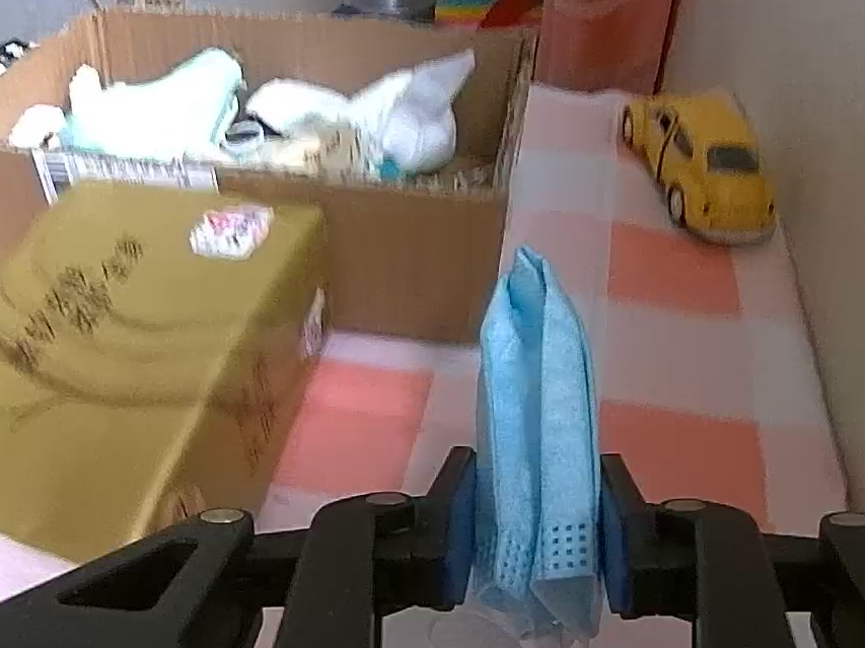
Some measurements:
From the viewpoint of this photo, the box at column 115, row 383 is 15.4 cm away.
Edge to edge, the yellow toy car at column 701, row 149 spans 5.1 cm.
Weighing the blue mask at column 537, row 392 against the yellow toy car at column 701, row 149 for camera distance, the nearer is the blue mask.
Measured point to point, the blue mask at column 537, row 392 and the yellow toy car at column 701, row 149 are 22.7 cm apart.
